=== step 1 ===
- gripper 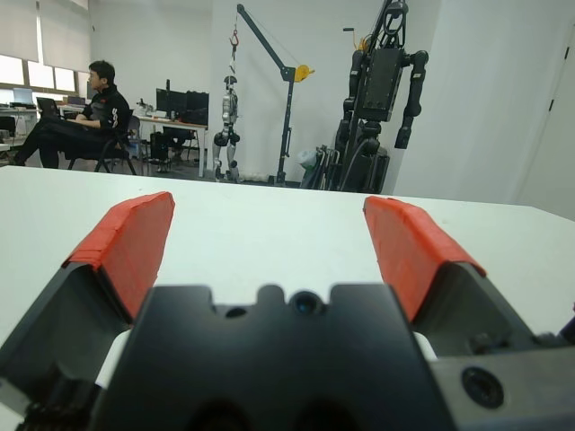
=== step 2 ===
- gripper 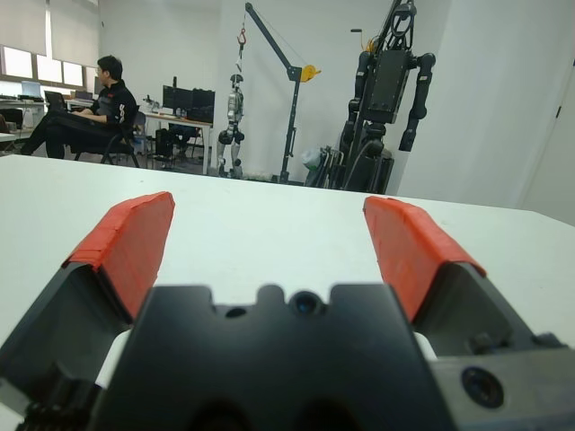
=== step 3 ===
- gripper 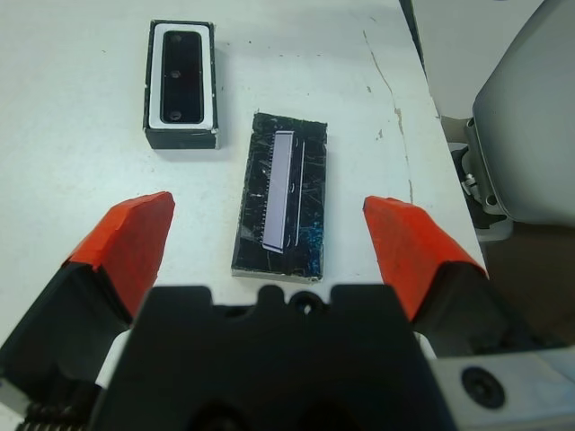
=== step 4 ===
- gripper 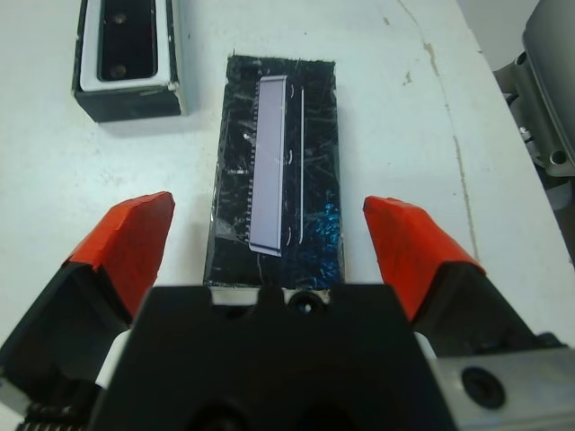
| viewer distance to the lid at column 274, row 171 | 0.11 metres |
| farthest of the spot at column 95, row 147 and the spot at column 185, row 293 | the spot at column 95, row 147 |
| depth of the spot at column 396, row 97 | 0.16 metres |
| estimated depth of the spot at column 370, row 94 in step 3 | 0.24 metres |
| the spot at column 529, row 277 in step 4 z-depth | 0.13 metres |
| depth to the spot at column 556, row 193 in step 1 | 2.31 metres |
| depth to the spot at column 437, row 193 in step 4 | 0.14 metres |
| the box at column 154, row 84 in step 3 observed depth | 0.19 metres |
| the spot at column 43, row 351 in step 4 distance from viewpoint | 0.06 metres |
